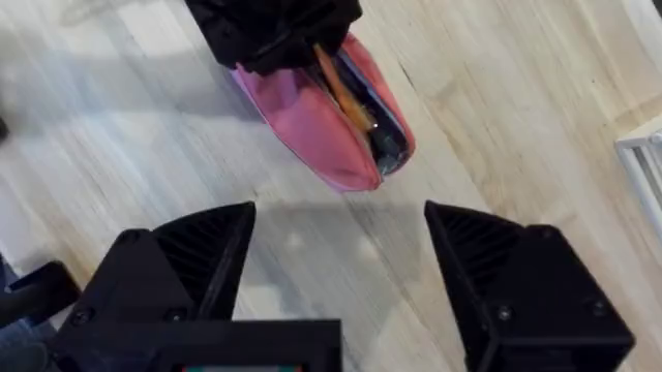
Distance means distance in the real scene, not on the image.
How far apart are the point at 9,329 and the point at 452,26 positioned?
21.88 inches

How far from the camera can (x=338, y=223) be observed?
1.352 ft

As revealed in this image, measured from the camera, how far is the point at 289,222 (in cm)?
40.6

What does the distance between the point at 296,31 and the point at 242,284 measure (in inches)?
10.74

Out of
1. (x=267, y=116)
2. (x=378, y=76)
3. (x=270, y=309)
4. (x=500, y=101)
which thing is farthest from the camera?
(x=500, y=101)

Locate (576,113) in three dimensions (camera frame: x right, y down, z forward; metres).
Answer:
(0.285, -0.080, 0.447)

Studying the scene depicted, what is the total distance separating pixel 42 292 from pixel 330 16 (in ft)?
1.202

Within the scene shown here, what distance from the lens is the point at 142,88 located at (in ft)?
1.277

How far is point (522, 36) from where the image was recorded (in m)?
0.440

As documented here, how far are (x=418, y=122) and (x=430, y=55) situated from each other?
7.8 centimetres

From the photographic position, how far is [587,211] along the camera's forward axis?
17.61 inches

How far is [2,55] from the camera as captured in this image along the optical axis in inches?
14.73

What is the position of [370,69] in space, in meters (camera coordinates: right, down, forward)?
(0.031, -0.099, 0.335)

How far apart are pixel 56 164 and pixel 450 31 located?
441 mm

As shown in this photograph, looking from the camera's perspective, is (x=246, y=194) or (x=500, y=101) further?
(x=500, y=101)

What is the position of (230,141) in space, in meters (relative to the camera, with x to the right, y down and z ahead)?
(-0.111, -0.042, 0.399)

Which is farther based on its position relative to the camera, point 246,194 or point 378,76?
point 246,194

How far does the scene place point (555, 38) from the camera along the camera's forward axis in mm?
445

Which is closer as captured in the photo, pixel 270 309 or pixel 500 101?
pixel 270 309

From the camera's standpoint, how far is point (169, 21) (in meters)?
0.393

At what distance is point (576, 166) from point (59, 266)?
0.571 m

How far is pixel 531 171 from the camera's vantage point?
17.31 inches

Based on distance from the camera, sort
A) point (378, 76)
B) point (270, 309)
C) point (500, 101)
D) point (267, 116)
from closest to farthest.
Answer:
point (378, 76)
point (267, 116)
point (270, 309)
point (500, 101)
